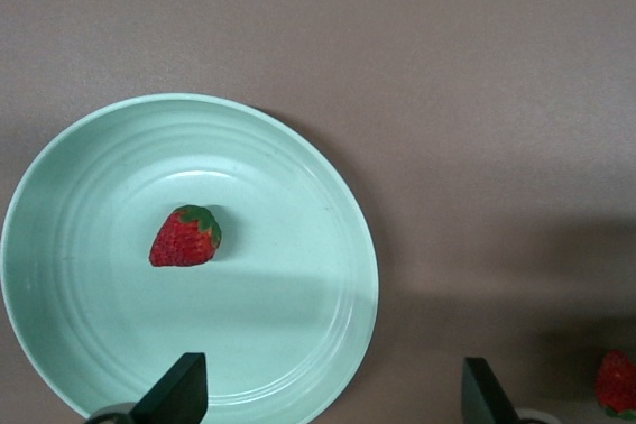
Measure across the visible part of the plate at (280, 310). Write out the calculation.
True span: about 19.5 cm
Endpoints: (10, 206), (370, 333)
Apparent span = sqrt((370 - 10)^2 + (333 - 206)^2) = 382 px
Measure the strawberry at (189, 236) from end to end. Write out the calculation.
True span: about 3.1 cm
Endpoints: (157, 236), (220, 236)
Apparent span = 220 - 157 = 63 px
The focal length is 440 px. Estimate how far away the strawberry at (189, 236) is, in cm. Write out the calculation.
Distance from the camera = focal length * true span / apparent span = 440 * 3.1 / 63 = 21.7 cm
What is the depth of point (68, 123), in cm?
23.8
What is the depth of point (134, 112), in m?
0.216
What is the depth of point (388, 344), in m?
0.260
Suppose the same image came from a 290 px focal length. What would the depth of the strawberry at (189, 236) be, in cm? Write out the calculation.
Distance from the camera = focal length * true span / apparent span = 290 * 3.1 / 63 = 14.3 cm
